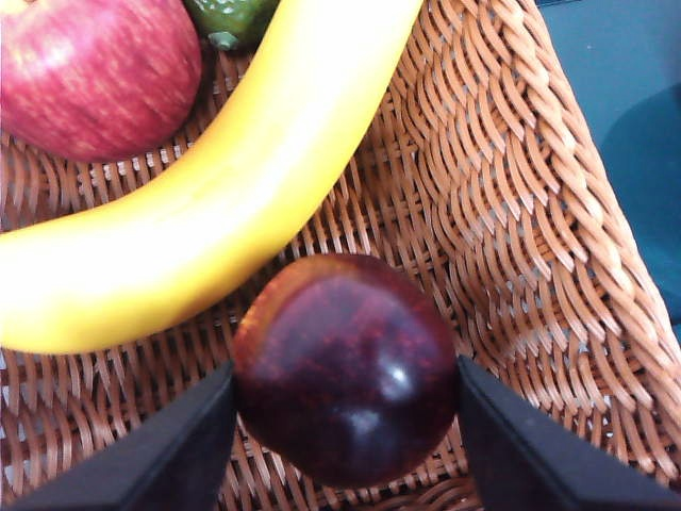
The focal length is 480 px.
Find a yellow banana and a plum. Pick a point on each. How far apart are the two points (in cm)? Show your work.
Yellow banana: at (213, 213), depth: about 13.6 cm
Plum: at (347, 367), depth: about 10.0 cm
Difference across the image: about 5.1 cm
Depth difference = 13.6 - 10.0 = 3.6 cm
Total distance = sqrt(difference across the image^2 + depth difference^2) = sqrt(5.1^2 + 3.6^2) = 6.2 cm
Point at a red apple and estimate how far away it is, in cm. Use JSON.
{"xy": [101, 73], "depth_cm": 12.9}
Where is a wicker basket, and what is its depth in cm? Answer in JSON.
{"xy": [510, 213], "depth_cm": 14.9}
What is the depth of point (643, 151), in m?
0.196
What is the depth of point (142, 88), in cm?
13.9
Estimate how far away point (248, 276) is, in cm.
14.9
